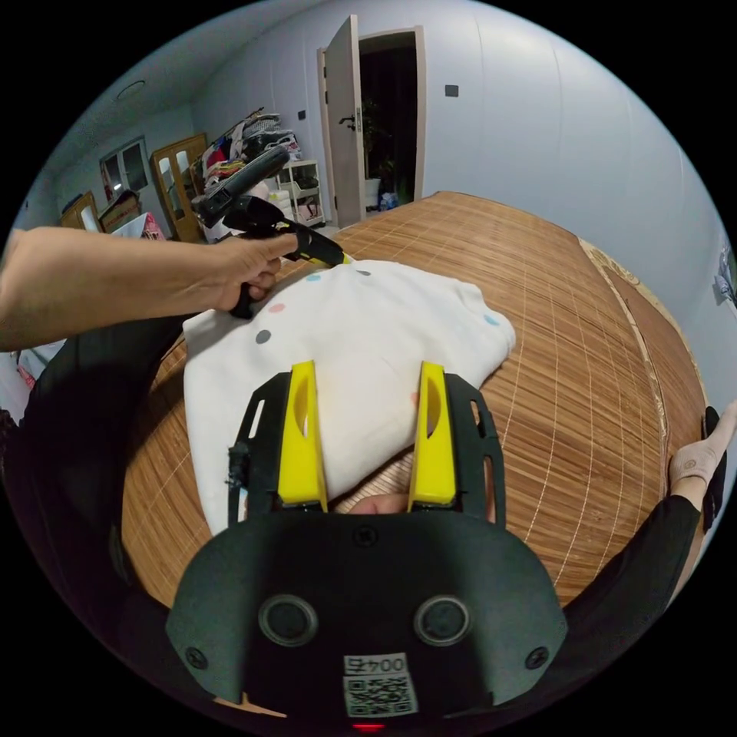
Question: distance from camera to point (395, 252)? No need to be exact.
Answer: about 45 cm

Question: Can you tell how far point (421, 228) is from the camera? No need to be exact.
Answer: about 55 cm

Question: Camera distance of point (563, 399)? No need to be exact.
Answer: about 22 cm

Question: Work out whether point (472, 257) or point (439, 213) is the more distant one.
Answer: point (439, 213)

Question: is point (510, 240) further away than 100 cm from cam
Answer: nope

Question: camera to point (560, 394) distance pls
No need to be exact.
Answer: about 23 cm

